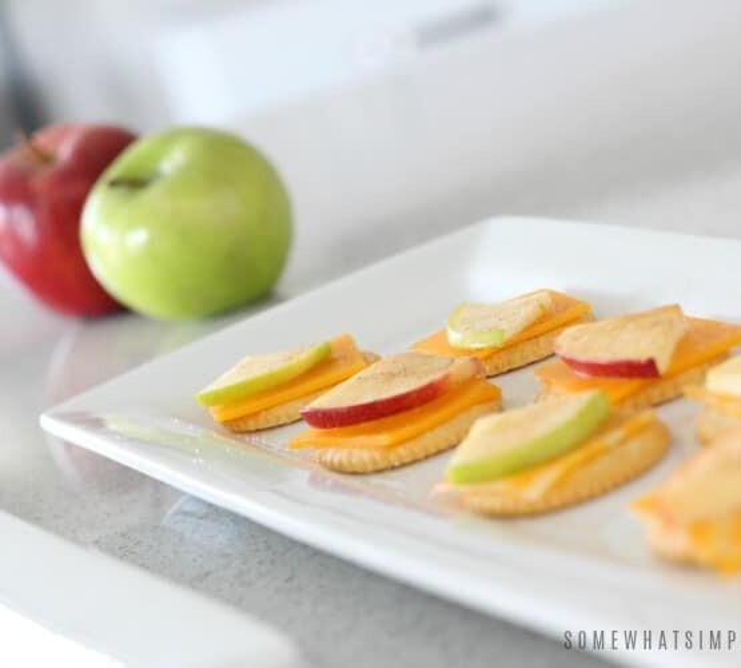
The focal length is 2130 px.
Input: Tell me how far it is between the apple slice at pixel 390,389 and the stacked snack bite at pixel 552,454.
[A] 7 cm
[B] 15 cm
Output: A
Input: Distance, the orange cheese slice at pixel 401,421 to the green apple slice at pixel 526,437?
[A] 6 cm
[B] 3 cm
[C] 11 cm
Output: A
Input: Give an estimate of the distance between the spot at pixel 483,349 and the whole green apple at pixel 188,223.
[A] 16 cm
[B] 8 cm
Output: A
Input: Between the spot at pixel 146,301 and the stacked snack bite at pixel 552,454, which is nearer the lens?
[A] the stacked snack bite at pixel 552,454
[B] the spot at pixel 146,301
Output: A
Input: The apple slice at pixel 390,389 — depth?
[A] 52 cm
[B] 113 cm
Output: A
Input: How far back from the lens is the whole green apple at pixel 188,223?
[A] 21 cm
[B] 68 cm
[C] 38 cm
Output: B
